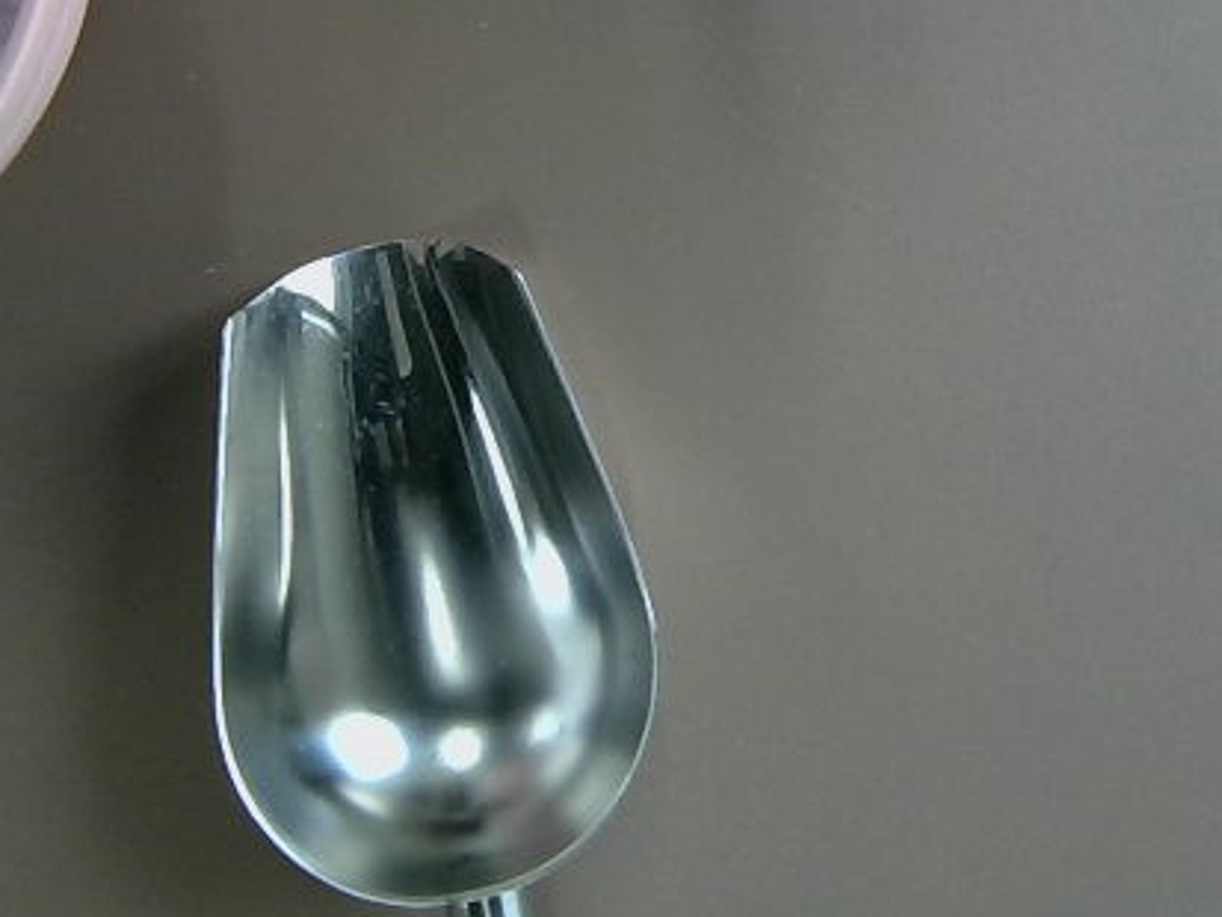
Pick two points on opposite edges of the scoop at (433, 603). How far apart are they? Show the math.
Physical size ≈ 14.8 cm
Opposite edges: (433, 244), (433, 906)
Apparent size = 906 − 244 = 662 px
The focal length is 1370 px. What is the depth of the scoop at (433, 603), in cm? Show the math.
Depth = focal length × physical size / apparent size = 1370 × 14.8 / 662 = 30.6 cm
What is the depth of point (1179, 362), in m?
0.359
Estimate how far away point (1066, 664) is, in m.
0.359
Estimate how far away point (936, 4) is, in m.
0.350
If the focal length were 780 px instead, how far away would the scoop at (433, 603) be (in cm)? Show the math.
Depth = focal length × physical size / apparent size = 780 × 14.8 / 662 = 17.4 cm
